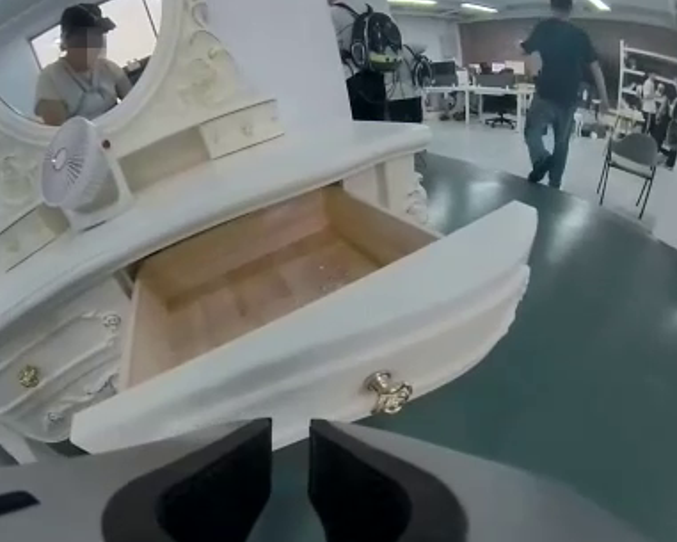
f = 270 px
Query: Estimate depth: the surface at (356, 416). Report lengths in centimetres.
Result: 19.2
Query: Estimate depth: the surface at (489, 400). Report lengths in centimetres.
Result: 75.8
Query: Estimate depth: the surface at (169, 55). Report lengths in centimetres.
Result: 43.9
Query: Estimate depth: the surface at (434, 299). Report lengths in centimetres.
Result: 15.7
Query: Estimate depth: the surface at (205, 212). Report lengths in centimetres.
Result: 27.6
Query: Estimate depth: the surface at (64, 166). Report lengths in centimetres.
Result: 27.3
